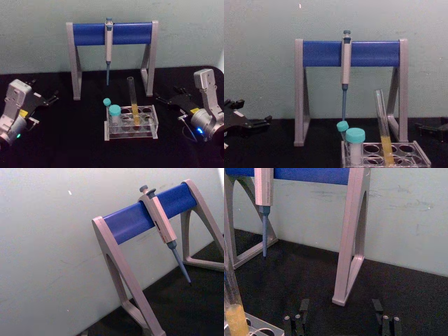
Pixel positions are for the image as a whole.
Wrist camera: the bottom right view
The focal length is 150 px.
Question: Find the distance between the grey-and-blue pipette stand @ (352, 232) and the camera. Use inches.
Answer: 9.5 inches.

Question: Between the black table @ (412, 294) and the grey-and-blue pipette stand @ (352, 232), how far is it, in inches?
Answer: The distance is about 7.7 inches.

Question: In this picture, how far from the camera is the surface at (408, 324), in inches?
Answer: Depth: 10.3 inches.

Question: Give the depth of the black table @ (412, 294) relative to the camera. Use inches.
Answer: 12.5 inches.

